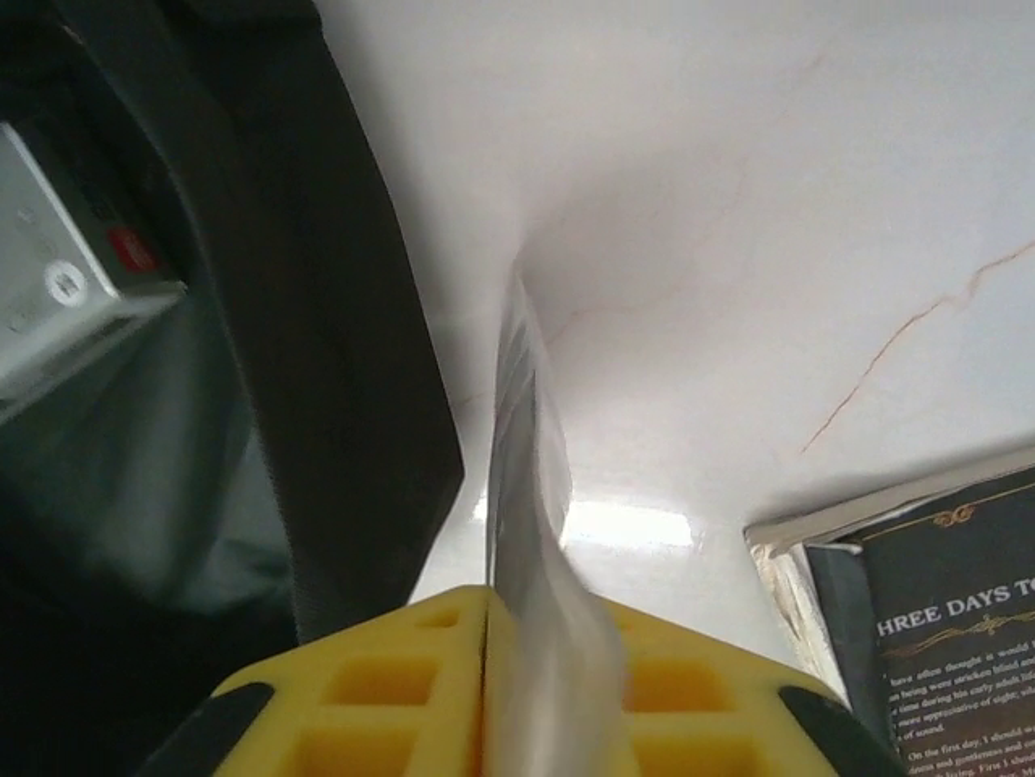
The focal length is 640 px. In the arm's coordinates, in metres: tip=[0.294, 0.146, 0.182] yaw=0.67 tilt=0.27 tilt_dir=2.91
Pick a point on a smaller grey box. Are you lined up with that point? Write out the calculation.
Smaller grey box: at (84, 279)
Spot straight below the gripper: (593, 368)
Gap right in the image ≈ -0.164 m
Gap up in the image ≈ 0.039 m
Image right, in the arm's axes = (cos(yaw), sin(yaw)) = (cos(0.67), sin(0.67)) = (0.784, 0.621)
Image up, in the arm's axes = (-sin(yaw), cos(yaw)) = (-0.621, 0.784)
Move = gap right × image right + gap up × image up = -0.164 × (0.784, 0.621) + 0.039 × (-0.621, 0.784) = (-0.153, -0.071) m
Goal = tip + move = (0.294, 0.146) + (-0.153, -0.071) = (0.141, 0.075) m
Distance to move = √((-0.153)² + (-0.071)²) = 0.169 m
Lined up (within 0.02 m)? 0.169 ≥ 0.02, so no
